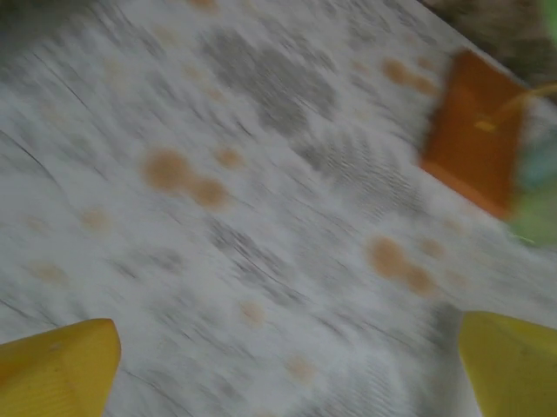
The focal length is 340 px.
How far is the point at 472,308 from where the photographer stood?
1.107 feet

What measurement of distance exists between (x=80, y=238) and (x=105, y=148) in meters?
0.076

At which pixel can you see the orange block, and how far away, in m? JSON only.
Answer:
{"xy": [475, 143], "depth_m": 0.394}

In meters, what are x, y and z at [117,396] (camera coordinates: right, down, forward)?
(-0.109, 0.125, 0.223)

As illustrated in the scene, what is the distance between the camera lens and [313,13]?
404mm

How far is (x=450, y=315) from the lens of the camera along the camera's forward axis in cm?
32.6

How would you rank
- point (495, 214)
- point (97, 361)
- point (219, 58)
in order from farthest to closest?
1. point (495, 214)
2. point (219, 58)
3. point (97, 361)

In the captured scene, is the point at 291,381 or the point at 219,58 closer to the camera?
the point at 291,381

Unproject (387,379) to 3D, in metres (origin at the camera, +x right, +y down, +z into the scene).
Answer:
(0.090, 0.145, 0.286)

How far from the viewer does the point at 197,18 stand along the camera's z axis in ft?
1.136

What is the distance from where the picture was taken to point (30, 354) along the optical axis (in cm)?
7.2

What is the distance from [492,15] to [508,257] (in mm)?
341

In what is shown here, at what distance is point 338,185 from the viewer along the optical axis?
334 millimetres

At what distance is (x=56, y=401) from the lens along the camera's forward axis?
0.233 feet

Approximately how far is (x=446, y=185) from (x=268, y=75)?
0.755ft

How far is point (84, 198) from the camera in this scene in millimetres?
256

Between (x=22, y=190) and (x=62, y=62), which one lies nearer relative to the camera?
(x=22, y=190)

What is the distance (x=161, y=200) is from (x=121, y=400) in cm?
14.5
